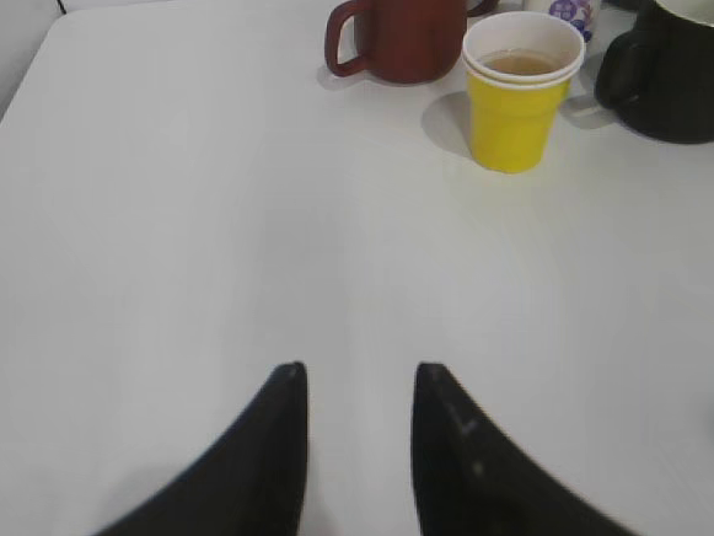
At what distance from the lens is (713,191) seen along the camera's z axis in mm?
384

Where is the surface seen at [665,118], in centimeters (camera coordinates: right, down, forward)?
(20.4, -9.9, 40.5)

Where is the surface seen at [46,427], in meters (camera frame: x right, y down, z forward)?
(-0.157, 0.080, 0.309)

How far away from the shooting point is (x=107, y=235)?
393 mm

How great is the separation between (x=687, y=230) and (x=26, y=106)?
50.0cm

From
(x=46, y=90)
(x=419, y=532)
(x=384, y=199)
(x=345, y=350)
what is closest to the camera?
(x=419, y=532)

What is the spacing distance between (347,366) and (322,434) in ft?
0.126

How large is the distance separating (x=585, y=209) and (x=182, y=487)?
1.154ft

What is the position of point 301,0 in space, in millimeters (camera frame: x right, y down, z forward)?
(-54, -262, 585)

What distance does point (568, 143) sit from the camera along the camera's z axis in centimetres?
42.3

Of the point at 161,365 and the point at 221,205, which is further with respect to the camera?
the point at 221,205

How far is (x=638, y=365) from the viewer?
0.310 meters

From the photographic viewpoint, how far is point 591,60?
484mm

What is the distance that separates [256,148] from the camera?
0.441m

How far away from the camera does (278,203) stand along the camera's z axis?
1.321 ft

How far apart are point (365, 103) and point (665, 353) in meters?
0.275

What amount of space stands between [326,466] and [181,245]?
17.4 cm

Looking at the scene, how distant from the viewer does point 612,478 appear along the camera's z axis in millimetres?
276

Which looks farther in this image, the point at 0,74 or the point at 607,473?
the point at 0,74

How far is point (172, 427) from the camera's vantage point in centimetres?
30.4

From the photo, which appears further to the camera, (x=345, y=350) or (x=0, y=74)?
(x=0, y=74)

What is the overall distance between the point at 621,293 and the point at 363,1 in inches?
10.68

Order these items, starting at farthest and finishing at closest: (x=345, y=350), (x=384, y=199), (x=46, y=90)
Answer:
(x=46, y=90) > (x=384, y=199) > (x=345, y=350)
